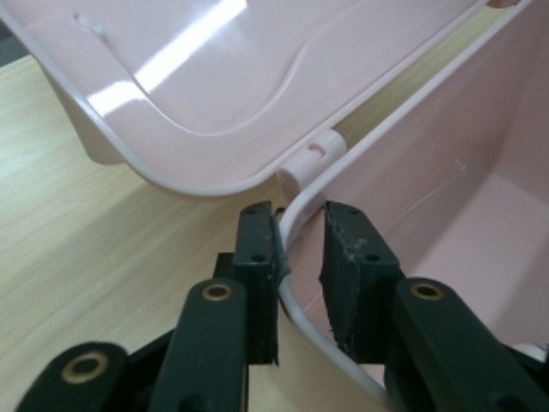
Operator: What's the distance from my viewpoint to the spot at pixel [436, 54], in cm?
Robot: Approx. 34.0 cm
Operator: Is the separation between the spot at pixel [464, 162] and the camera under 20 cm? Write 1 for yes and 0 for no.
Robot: 0
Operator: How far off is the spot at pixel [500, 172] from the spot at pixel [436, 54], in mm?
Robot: Approx. 144 mm
